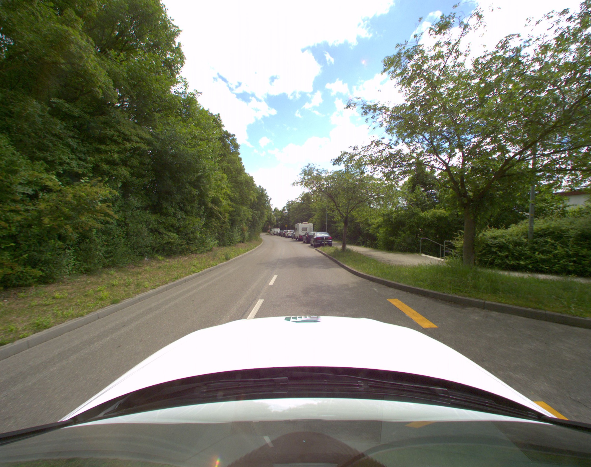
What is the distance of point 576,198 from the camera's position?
28.3 m

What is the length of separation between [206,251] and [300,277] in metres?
7.99

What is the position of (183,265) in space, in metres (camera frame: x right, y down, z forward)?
(-4.65, 1.32, 8.83)

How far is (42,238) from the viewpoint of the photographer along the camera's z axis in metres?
4.78

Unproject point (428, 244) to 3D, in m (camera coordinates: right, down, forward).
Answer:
(8.83, 0.83, 15.14)

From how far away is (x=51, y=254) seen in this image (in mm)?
5236

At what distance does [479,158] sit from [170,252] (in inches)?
473

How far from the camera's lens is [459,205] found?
6330 millimetres

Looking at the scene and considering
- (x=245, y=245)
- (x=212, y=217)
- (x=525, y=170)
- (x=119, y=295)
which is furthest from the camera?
(x=245, y=245)

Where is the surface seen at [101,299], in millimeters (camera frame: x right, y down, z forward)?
(-4225, 1412, 4705)

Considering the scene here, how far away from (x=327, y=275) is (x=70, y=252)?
746cm

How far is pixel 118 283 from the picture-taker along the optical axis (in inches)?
225

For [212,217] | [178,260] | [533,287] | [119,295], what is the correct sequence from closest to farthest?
[533,287] → [119,295] → [178,260] → [212,217]

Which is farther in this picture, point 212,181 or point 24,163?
point 212,181

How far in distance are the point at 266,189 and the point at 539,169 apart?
1020 inches

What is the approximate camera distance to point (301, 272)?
28.1ft

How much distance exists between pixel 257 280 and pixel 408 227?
11.4 meters

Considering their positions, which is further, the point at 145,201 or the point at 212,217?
the point at 212,217

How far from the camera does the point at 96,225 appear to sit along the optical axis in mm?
5665

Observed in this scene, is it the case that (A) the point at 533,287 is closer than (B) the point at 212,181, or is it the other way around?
(A) the point at 533,287

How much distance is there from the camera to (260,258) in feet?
45.3

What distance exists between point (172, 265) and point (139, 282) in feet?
7.56

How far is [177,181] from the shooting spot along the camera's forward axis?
916cm
